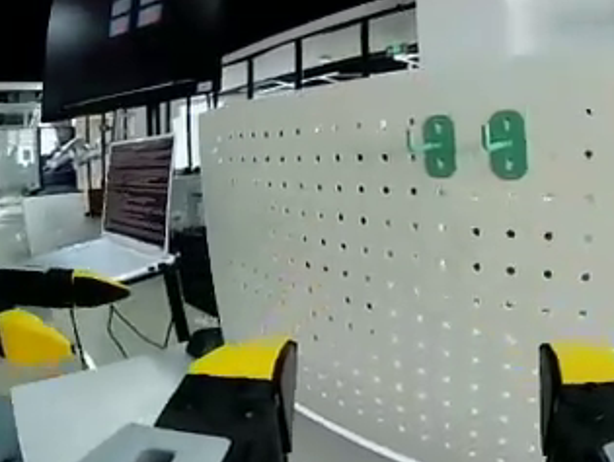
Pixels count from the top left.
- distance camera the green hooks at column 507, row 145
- Approximately 0.23 m
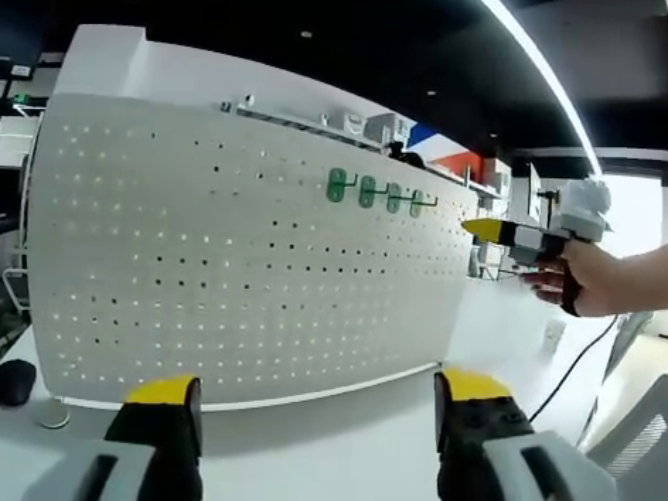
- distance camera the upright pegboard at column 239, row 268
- Approximately 0.33 m
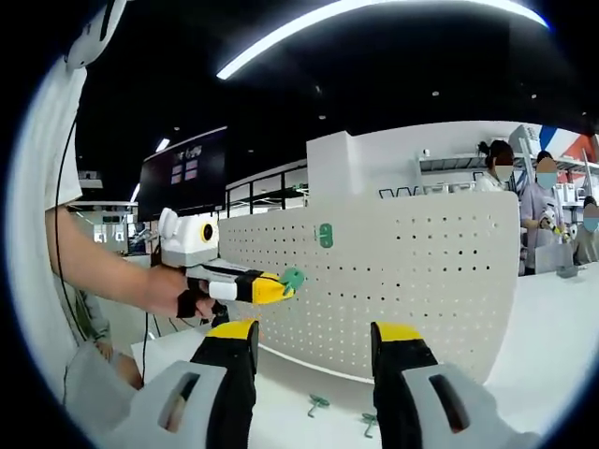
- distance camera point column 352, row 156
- Approximately 2.81 m
